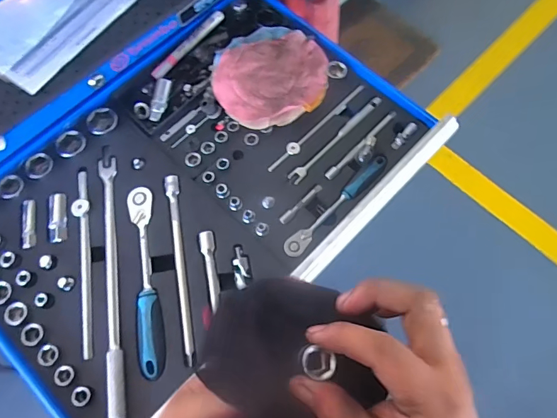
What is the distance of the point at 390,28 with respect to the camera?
5.189ft

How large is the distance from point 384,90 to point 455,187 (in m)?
1.033

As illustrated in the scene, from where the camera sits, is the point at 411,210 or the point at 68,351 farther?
the point at 411,210

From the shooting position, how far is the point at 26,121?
21.47 inches

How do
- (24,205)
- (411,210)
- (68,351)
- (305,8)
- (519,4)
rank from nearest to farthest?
(68,351) → (24,205) → (305,8) → (411,210) → (519,4)

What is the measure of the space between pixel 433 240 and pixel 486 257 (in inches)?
7.88

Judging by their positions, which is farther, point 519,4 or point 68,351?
point 519,4

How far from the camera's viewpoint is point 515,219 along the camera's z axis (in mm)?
1452

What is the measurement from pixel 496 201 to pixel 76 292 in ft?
4.545

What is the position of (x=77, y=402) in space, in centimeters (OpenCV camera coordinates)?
(-22.2, 21.6, 48.2)

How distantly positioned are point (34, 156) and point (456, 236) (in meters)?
1.387

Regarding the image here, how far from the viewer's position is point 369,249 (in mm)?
1704

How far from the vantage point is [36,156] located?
594 millimetres

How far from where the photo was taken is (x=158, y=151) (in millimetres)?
603

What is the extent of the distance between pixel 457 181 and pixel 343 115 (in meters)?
1.056

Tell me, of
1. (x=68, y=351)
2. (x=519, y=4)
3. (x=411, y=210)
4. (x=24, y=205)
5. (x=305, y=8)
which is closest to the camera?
(x=68, y=351)

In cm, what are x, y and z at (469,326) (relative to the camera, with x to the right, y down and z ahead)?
(68.9, 42.1, 147.8)

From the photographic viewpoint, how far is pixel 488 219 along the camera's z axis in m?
1.460

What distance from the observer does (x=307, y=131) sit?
60.3 centimetres

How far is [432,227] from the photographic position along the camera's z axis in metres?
1.598

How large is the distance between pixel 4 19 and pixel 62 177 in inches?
8.67

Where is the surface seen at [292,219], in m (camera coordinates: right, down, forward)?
(0.020, 0.013, 0.556)

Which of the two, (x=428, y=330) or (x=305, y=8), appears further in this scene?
(x=305, y=8)
